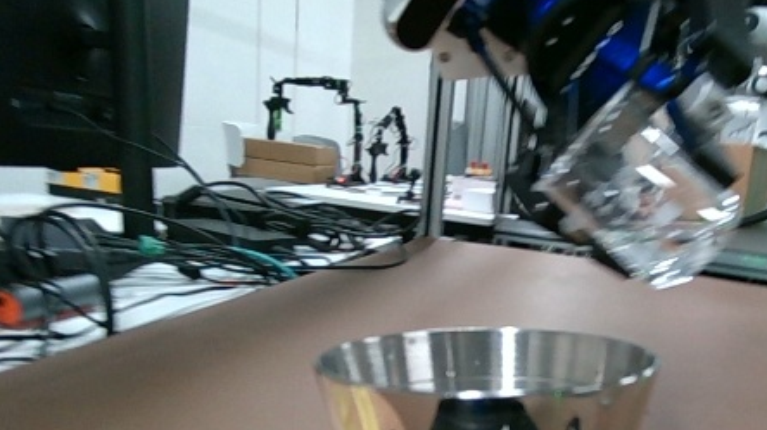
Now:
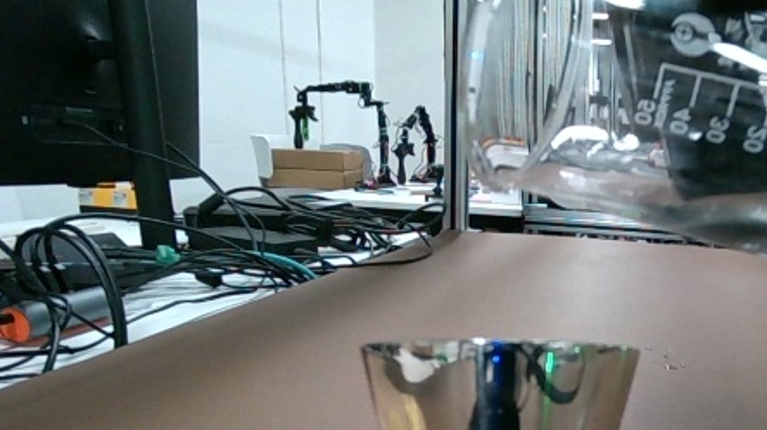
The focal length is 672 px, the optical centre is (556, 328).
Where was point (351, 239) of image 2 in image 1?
[327, 239]
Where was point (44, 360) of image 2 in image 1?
[37, 344]
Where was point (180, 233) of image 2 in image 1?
[159, 224]
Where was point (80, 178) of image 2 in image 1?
[64, 163]
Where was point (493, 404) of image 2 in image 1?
moved
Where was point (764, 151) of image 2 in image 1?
moved
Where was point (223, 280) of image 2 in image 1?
[203, 274]
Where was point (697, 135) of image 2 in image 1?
moved
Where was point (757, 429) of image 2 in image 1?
out of view
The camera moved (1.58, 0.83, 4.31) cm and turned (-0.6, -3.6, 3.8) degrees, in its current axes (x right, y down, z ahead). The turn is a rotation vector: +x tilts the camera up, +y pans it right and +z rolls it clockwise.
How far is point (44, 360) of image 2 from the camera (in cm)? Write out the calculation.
Match in image 1: (37, 344)
Lens distortion: too large to triangulate
Depth ≈ 50.4 cm
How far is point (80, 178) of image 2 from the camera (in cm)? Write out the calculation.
Match in image 1: (64, 163)
Lens distortion: small
Corrected for the turn = (64, 163) rotated by (0.6, 3.6, -3.8) degrees = (116, 193)
Parallax in x = 116 - 80 = 36 px
Pixels from centre = 116 - 556 = -440 px
Depth = (focal length × move right - pixels from centre × move ahead) / parallax = (672 × 1.58 - (-440) × 4.31) / 36 = (1061.76 - (-1896.4)) / 36 = 2958.16 / 36 = 82.2 cm
